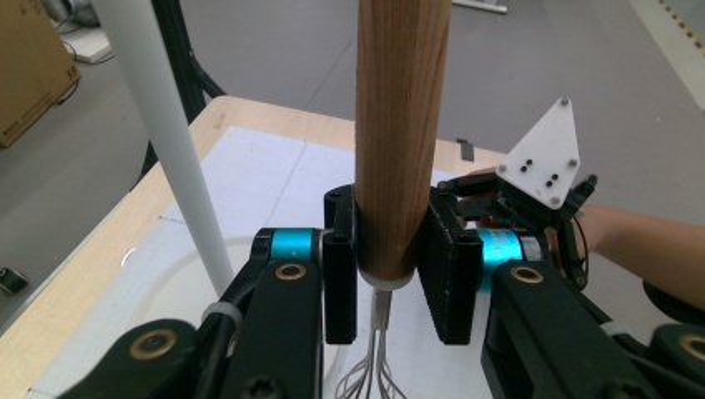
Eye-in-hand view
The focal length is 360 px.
> Would pixel 592,128 be more than 1000mm from the camera in this shot?
Yes.
> How far into the scene is pixel 381,142, counting from the camera?
Looking through the camera, pixel 381,142 is about 82mm away.
> distance from camera to pixel 75,78?
Pixel 75,78 appears at a camera distance of 1547mm.
> At what distance from the camera does pixel 45,271 appear?
Pixel 45,271 sits 1016mm from the camera.
> Depth check: which is nearer the camera, pixel 180,243 or pixel 478,255?
Of pixel 180,243 and pixel 478,255, nearest the camera position is pixel 478,255.
> If I'm looking through this camera, how far away is pixel 226,271?
Pixel 226,271 is at a depth of 281mm.
> What is the distance between pixel 180,243 and pixel 478,255, measured point to point?
The segment joining pixel 180,243 and pixel 478,255 has a length of 423mm.
> Could you work out the distance between pixel 592,128 and pixel 75,78?
Measured point to point, pixel 592,128 and pixel 75,78 are 2386mm apart.
